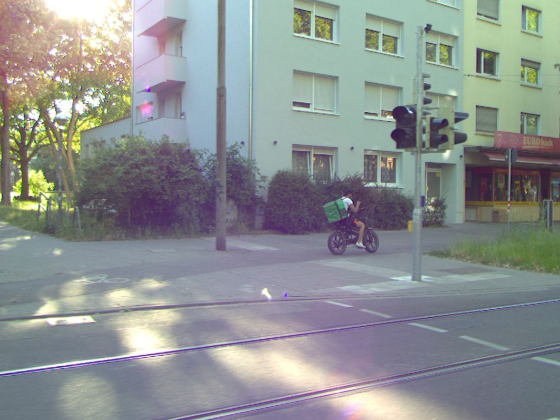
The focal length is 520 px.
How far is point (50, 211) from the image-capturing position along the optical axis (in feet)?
50.8

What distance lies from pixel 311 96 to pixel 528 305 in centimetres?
1487

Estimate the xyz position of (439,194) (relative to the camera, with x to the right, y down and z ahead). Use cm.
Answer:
(688, -69, 2384)

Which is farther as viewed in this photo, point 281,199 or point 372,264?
point 281,199

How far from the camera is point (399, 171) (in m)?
24.2

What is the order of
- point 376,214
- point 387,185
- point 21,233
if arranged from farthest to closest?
point 387,185, point 376,214, point 21,233

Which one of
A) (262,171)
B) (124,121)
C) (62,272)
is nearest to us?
(62,272)

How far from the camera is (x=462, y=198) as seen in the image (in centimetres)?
2983

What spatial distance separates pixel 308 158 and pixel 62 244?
11.4 meters

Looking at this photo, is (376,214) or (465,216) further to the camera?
(465,216)

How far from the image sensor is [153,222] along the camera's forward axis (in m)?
17.1

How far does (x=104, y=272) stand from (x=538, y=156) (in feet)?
85.8

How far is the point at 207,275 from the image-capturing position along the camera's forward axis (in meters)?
9.21

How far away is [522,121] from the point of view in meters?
30.6

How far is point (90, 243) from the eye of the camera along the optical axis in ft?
43.3

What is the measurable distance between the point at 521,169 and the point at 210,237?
21705 millimetres

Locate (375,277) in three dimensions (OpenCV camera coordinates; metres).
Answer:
(1.67, 1.15, 9.66)

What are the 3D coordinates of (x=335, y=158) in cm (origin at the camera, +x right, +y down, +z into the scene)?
(225, -204, 2191)

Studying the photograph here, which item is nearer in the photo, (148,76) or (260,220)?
(260,220)

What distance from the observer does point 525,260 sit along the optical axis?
39.9 ft

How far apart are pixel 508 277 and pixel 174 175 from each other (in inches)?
392

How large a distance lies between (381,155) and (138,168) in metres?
12.6

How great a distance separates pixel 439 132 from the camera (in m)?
9.58
